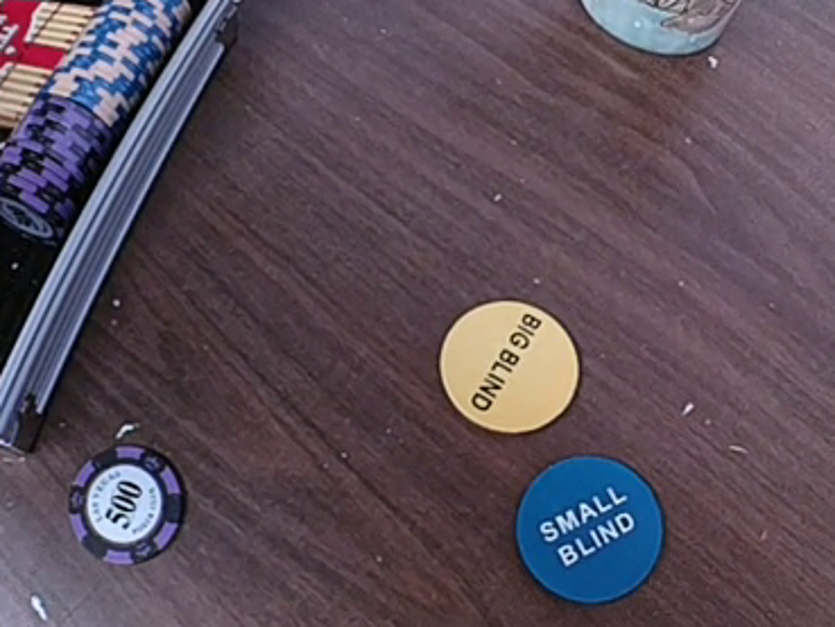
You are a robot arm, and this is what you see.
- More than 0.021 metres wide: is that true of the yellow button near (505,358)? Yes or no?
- yes
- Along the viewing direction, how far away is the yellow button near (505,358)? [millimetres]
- about 260 millimetres
